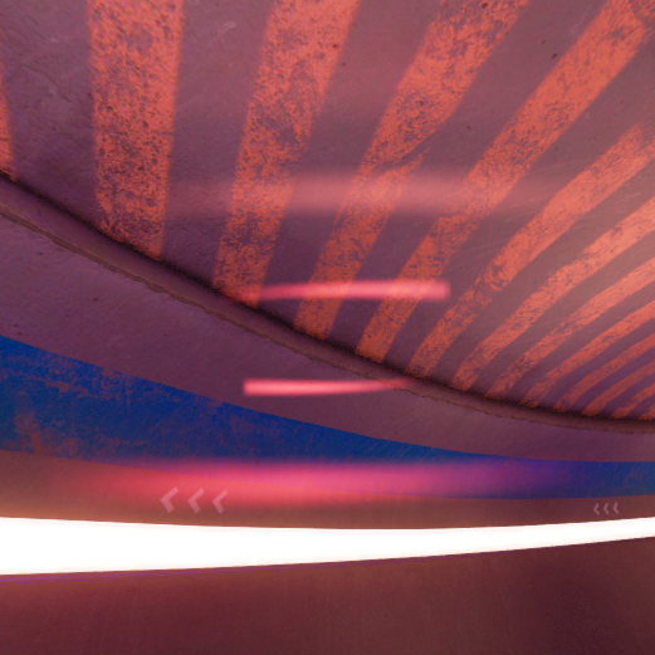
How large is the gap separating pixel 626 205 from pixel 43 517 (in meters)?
10.5

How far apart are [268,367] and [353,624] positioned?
6.54 metres

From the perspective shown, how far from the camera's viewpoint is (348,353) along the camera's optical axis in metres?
8.76

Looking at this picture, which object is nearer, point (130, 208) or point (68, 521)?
point (130, 208)

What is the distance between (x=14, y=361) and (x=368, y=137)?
572 cm

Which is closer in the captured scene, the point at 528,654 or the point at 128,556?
the point at 128,556

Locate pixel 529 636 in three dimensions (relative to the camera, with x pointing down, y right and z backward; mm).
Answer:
(9397, 6137, -11703)

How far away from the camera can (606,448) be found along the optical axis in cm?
1484

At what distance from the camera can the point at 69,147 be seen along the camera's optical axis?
489 cm

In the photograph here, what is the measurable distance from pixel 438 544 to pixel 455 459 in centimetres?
280

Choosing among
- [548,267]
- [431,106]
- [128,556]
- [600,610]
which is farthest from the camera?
[600,610]

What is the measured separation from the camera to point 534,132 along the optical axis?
563 cm

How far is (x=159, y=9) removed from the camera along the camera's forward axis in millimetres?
4126

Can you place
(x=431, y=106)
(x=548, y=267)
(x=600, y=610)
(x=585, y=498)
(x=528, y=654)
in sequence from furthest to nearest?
(x=585, y=498) > (x=600, y=610) > (x=528, y=654) > (x=548, y=267) > (x=431, y=106)

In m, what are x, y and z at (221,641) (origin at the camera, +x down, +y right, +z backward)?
(5.76, -1.93, -7.12)

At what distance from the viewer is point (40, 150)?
4.80 m

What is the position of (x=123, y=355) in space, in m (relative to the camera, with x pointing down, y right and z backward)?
(0.44, -3.16, -6.26)

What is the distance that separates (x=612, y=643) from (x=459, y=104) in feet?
56.9

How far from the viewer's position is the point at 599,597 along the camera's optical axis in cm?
1370

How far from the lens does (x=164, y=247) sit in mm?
6039

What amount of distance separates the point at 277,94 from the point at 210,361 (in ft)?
13.8

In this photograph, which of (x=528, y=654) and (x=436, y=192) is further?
(x=528, y=654)

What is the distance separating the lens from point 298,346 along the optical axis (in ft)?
25.5
